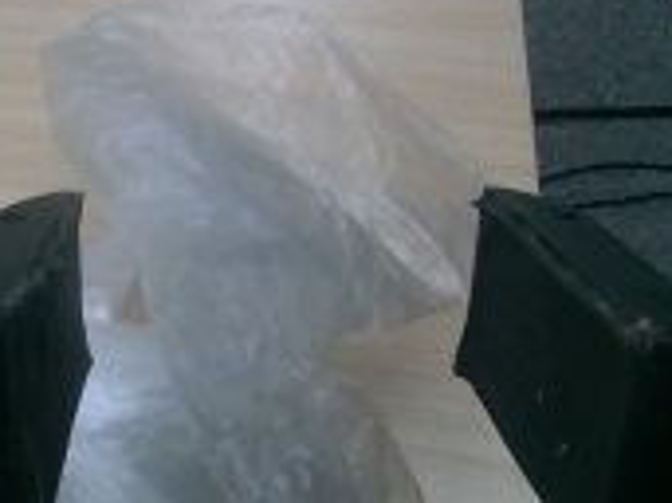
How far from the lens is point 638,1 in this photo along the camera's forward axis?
4.125ft

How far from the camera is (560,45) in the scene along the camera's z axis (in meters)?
1.198

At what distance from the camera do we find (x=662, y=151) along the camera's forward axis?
3.614 feet

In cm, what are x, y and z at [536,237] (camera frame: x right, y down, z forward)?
(2.0, -0.2, 9.3)

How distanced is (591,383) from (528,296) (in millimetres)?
14

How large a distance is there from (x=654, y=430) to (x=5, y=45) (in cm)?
20.8

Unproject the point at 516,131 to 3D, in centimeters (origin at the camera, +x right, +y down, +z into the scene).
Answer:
(4.4, -3.0, 22.2)

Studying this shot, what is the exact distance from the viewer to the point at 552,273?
8.8cm

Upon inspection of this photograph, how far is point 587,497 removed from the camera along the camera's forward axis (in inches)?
3.24

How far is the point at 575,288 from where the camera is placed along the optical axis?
8.4 centimetres

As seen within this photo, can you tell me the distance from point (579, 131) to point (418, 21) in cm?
91.4

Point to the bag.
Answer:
(253,194)

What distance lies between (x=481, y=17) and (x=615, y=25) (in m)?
1.067

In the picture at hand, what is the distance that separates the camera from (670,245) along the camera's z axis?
3.351 ft

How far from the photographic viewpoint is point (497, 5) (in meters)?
0.248
